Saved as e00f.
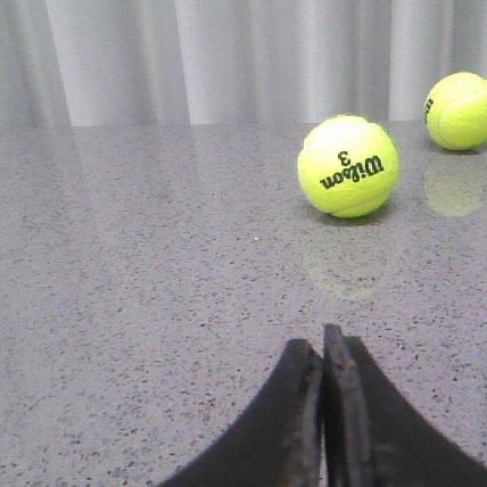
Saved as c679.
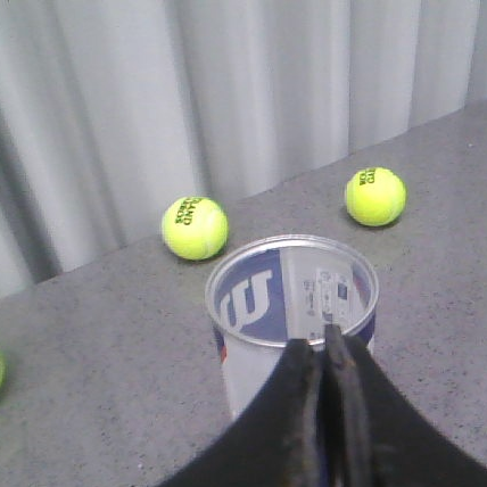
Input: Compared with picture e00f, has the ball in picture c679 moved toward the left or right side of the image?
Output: left
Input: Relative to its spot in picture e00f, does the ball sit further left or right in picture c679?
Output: left
